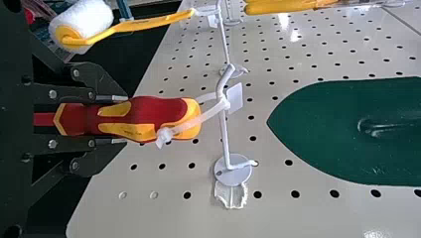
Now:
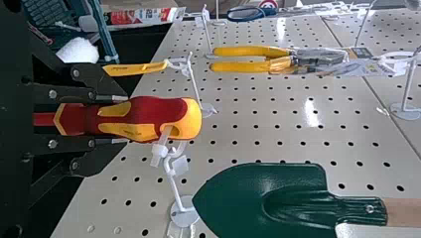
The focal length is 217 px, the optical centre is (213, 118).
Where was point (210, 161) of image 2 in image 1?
[251, 117]
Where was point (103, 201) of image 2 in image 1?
[133, 167]
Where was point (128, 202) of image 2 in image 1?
[162, 166]
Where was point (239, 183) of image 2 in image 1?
[324, 102]
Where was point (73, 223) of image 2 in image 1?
[101, 191]
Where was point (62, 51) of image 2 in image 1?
[74, 6]
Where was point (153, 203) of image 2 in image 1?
[191, 165]
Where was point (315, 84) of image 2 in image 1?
[353, 37]
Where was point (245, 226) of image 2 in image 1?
[343, 151]
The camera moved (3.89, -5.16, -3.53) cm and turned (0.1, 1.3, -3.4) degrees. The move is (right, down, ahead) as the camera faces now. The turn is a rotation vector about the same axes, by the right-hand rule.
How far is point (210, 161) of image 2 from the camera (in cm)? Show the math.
In image 1: (251, 117)
Lens distortion: small
Without the rotation = (251, 117) rotated by (-0.1, -1.3, 3.4) degrees = (246, 119)
Shift in y = 119 - 161 = -42 px
Pixels from centre = 119 - 118 = 1 px
Depth = (focal length × move down - pixels from centre × move ahead) / shift = (217 × (-5.16) - 1 × (-3.53)) / (-42) = (-1119.72 - (-3.53)) / (-42) = -1116.19 / (-42) = 26.6 cm
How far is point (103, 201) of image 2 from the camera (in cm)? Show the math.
In image 1: (133, 167)
Lens distortion: small
Without the rotation = (133, 167) rotated by (-0.1, -1.3, 3.4) degrees = (125, 163)
Shift in y = 163 - 201 = -38 px
Pixels from centre = 163 - 118 = 45 px
Depth = (focal length × move down - pixels from centre × move ahead) / shift = (217 × (-5.16) - 45 × (-3.53)) / (-38) = (-1119.72 - (-158.85)) / (-38) = -960.87 / (-38) = 25.3 cm
